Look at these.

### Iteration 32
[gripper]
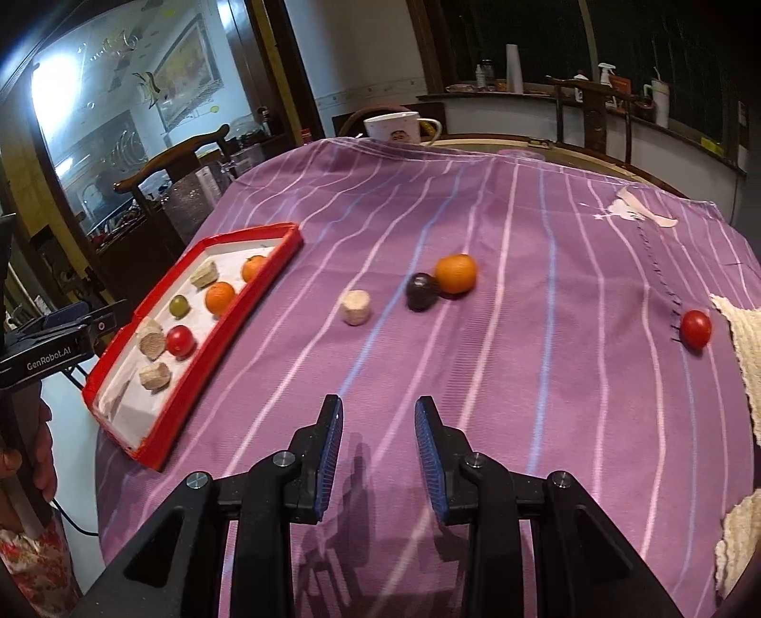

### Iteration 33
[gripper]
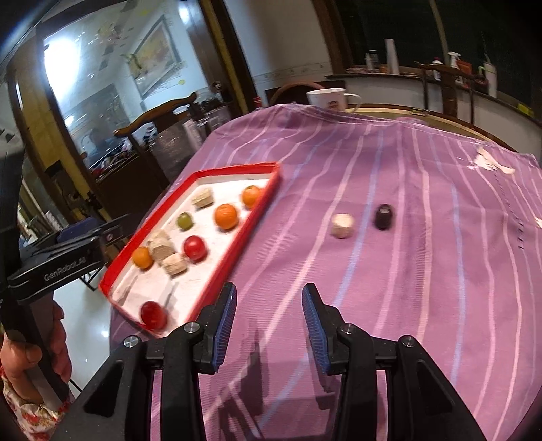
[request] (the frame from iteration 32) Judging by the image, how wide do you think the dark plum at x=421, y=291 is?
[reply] Maybe 2.7cm.
